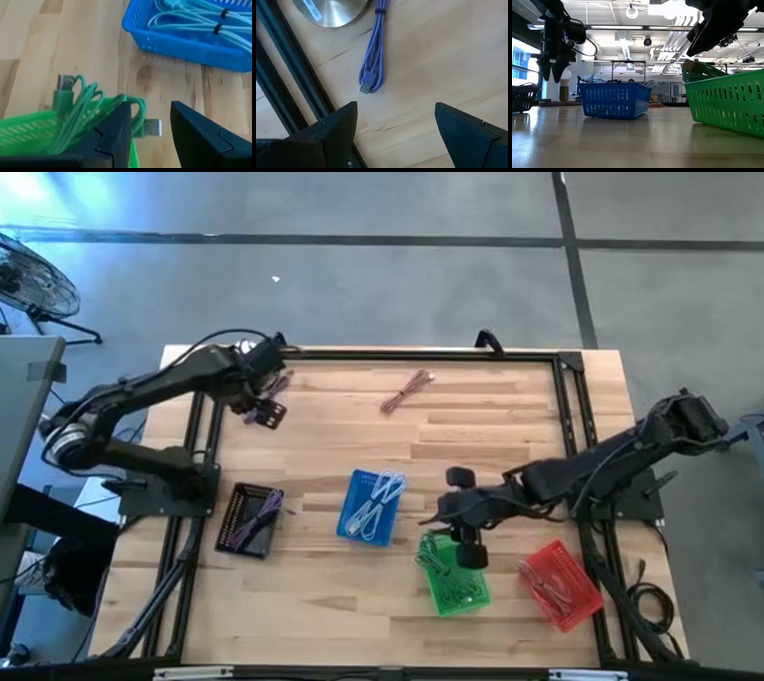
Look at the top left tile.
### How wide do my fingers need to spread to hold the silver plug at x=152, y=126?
0.013 m

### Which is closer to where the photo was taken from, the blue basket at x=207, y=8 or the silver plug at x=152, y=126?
The silver plug

